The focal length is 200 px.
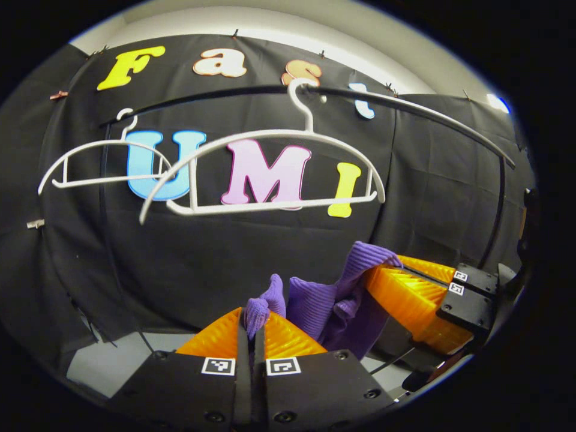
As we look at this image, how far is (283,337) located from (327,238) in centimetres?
88.7

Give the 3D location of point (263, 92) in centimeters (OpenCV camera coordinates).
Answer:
(-2.4, -19.7, 21.7)

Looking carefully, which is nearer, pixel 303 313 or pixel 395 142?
pixel 303 313

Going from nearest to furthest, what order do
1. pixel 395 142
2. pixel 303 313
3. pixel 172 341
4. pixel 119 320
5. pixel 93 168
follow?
pixel 303 313 < pixel 93 168 < pixel 119 320 < pixel 172 341 < pixel 395 142

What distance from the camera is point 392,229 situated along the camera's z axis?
1097mm

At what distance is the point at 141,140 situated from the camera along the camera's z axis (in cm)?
51.2

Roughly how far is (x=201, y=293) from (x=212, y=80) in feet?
3.61

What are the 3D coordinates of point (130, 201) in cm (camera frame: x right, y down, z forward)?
(-57.4, -6.4, 53.2)

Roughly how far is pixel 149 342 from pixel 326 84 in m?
1.97

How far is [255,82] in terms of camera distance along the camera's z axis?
2.121 feet

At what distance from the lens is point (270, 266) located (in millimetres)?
852

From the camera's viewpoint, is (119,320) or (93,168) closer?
(93,168)

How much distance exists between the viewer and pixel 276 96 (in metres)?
0.69

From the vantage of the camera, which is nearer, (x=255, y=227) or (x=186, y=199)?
(x=186, y=199)

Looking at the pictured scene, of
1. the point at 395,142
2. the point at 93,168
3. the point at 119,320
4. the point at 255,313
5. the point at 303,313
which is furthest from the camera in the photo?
the point at 395,142

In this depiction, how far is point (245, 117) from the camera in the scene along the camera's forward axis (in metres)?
0.67

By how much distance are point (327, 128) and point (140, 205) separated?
2.930 ft

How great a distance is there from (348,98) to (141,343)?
162.2 centimetres

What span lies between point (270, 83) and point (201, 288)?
1112mm

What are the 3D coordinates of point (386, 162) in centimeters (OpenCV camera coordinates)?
(62.5, -36.9, 104.1)

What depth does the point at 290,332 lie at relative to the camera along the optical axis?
9.8 centimetres

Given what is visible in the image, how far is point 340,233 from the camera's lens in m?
0.98

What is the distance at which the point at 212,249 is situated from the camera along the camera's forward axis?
0.72m
